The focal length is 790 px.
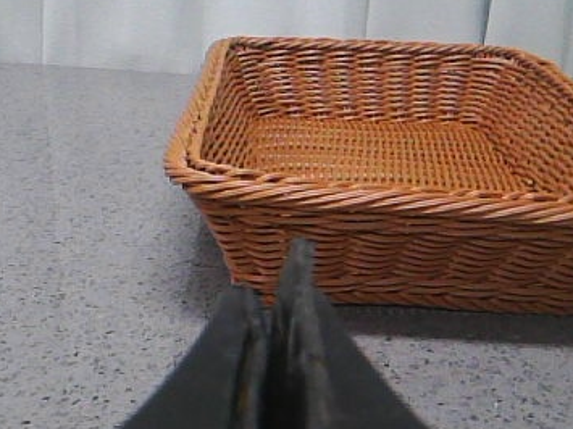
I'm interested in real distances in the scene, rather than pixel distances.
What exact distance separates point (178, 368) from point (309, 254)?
0.042 m

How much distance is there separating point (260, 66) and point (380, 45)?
93 millimetres

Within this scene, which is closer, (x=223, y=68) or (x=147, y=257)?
(x=147, y=257)

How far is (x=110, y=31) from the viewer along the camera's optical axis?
0.766m

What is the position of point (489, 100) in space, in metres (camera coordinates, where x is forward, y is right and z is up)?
(0.595, 0.154, 0.086)

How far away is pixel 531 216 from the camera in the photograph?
298 mm

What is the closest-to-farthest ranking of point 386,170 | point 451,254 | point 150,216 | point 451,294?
1. point 451,254
2. point 451,294
3. point 150,216
4. point 386,170

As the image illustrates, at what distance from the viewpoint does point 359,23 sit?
0.757 meters

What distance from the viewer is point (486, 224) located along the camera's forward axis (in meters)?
0.303

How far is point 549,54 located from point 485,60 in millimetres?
199

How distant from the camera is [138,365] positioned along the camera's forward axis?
0.995 feet

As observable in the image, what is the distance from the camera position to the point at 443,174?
0.501 metres

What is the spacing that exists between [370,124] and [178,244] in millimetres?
244

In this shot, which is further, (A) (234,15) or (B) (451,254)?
(A) (234,15)

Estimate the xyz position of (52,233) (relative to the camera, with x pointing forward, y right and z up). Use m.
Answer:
(0.409, -0.121, -0.009)

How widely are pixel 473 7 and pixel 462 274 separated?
0.490m

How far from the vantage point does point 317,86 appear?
60.3cm

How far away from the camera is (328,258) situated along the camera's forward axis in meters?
0.322

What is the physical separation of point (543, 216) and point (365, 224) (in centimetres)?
6.6

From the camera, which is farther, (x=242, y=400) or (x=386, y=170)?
(x=386, y=170)

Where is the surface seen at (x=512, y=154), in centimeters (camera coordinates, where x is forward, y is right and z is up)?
(52.7, 15.0, 4.0)

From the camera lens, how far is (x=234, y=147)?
47.0 centimetres

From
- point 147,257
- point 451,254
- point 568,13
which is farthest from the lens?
point 568,13
